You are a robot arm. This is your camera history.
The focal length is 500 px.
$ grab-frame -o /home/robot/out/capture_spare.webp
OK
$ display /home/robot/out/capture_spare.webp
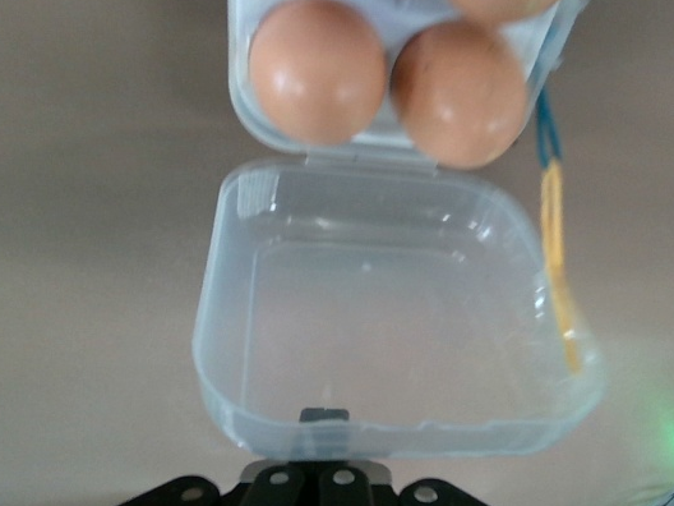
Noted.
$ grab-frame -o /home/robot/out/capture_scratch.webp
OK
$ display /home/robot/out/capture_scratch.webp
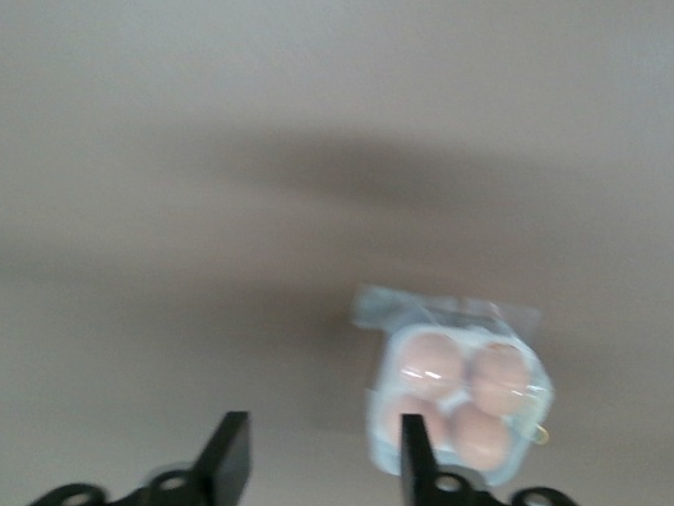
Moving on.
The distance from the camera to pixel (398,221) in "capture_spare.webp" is 0.22 m.
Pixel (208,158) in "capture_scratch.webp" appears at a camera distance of 0.30 m.
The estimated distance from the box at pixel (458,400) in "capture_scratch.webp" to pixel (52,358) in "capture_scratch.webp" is 0.28 m.
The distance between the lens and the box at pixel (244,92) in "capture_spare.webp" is 0.16 m.
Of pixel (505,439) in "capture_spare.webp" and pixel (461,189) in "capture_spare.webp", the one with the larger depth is pixel (461,189) in "capture_spare.webp".
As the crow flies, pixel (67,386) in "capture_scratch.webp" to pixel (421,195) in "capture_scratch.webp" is 0.27 m.
